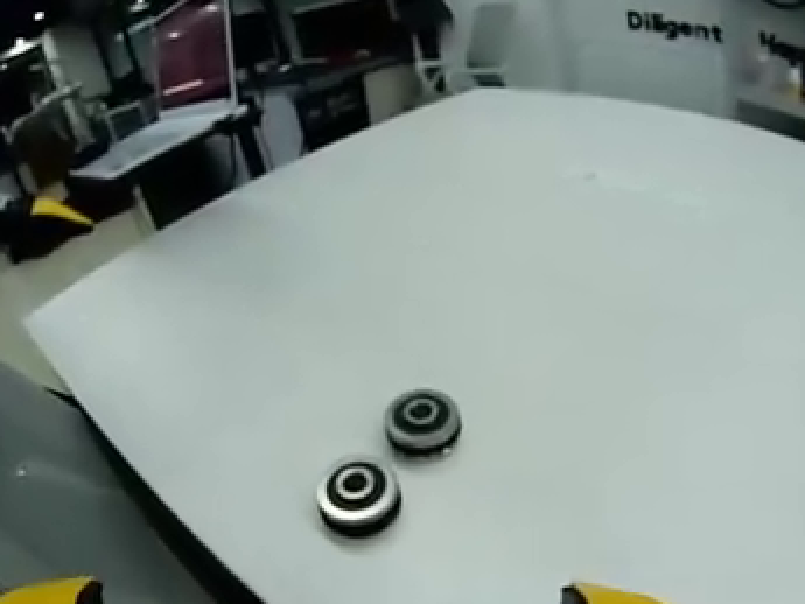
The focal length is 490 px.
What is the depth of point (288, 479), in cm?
27.5
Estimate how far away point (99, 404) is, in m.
0.369
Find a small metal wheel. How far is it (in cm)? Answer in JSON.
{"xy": [355, 497], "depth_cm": 23.4}
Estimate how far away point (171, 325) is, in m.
0.444
